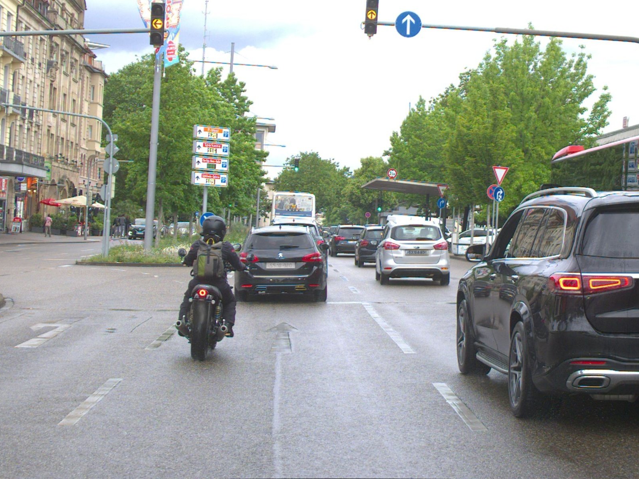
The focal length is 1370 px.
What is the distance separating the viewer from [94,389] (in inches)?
484

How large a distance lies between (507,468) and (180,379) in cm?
529

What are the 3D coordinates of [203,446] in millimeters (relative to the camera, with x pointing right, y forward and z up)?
(-795, 9354, -1403)

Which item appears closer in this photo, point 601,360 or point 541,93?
point 601,360

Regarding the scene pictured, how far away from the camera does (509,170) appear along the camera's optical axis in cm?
5338

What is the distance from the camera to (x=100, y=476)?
8.19 meters

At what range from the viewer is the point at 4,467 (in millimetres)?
8439

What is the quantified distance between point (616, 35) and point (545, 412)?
69.8 ft

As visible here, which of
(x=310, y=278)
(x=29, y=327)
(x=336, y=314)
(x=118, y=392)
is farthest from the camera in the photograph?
(x=310, y=278)

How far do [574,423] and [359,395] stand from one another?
2555mm

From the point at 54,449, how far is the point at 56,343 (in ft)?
25.5

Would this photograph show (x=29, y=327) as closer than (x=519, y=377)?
No

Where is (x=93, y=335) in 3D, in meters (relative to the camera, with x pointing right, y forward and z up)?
(-2.96, 17.94, -1.24)

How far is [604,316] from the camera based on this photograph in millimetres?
9400

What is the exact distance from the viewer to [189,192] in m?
53.9

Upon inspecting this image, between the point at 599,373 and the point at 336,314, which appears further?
the point at 336,314

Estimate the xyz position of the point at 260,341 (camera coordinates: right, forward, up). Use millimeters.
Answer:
(-759, 17481, -1293)

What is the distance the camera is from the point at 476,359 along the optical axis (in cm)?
1358

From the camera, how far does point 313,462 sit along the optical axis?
8806mm

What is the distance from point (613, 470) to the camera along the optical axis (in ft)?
29.0

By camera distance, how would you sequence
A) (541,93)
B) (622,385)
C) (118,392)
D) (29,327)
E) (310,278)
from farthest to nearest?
1. (541,93)
2. (310,278)
3. (29,327)
4. (118,392)
5. (622,385)

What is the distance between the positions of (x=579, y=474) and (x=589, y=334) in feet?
3.86

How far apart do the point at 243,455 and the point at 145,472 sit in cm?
94
